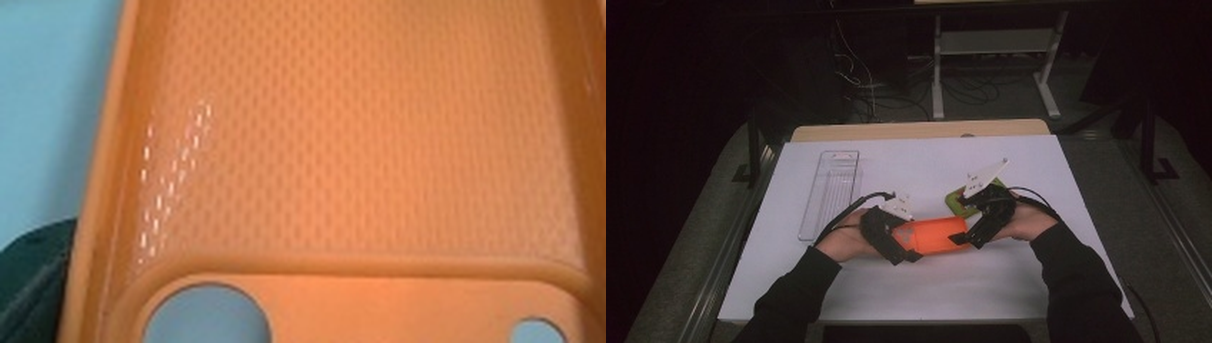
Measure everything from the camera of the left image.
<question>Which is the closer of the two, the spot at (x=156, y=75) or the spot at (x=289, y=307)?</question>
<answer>spot at (x=289, y=307)</answer>
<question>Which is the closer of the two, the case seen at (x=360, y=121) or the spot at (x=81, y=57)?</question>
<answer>case seen at (x=360, y=121)</answer>
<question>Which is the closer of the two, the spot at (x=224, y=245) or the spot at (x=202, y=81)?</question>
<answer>spot at (x=224, y=245)</answer>
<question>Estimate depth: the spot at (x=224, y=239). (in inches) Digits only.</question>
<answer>3.8</answer>
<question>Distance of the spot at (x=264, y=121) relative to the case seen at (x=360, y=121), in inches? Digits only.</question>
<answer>0.6</answer>
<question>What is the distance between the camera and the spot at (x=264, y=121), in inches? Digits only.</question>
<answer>4.5</answer>
